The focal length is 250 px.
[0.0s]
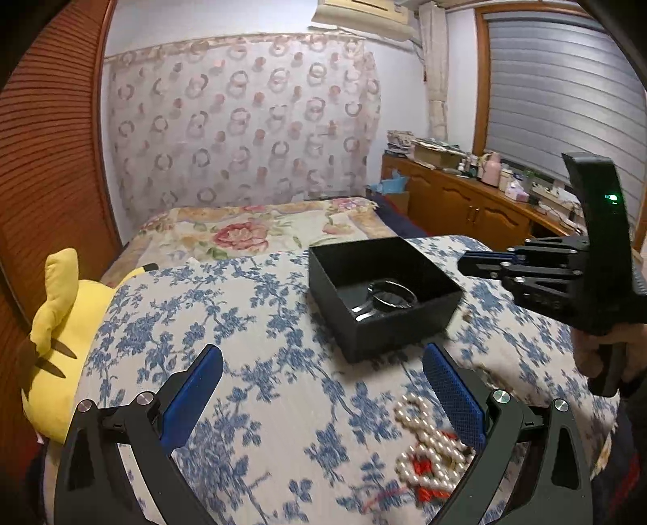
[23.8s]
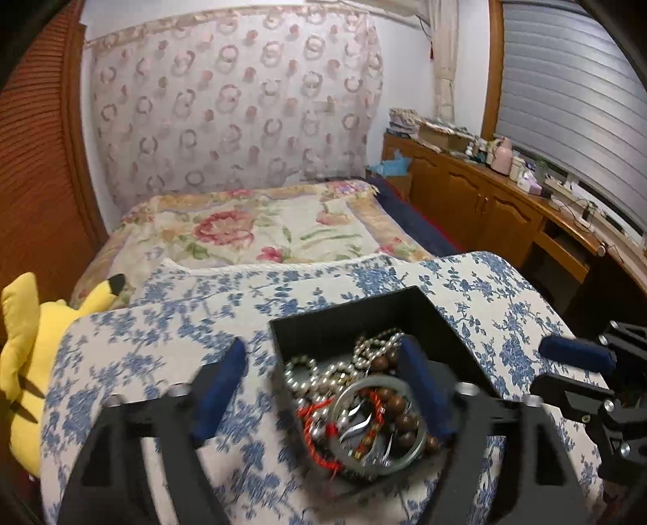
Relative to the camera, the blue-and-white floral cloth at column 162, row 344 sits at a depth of 20 cm.
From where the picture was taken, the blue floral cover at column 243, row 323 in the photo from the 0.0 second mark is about 25 cm away.
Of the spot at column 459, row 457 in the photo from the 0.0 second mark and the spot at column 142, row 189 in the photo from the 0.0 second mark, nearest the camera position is the spot at column 459, row 457 in the photo from the 0.0 second mark.
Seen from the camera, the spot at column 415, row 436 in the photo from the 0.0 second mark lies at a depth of 15 cm.
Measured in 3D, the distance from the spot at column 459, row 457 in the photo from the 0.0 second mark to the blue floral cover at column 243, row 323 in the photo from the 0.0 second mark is 24 cm.
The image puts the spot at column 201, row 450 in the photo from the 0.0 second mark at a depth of 13 cm.
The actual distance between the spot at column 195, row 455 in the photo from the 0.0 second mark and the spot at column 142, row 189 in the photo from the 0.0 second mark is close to 218 cm.
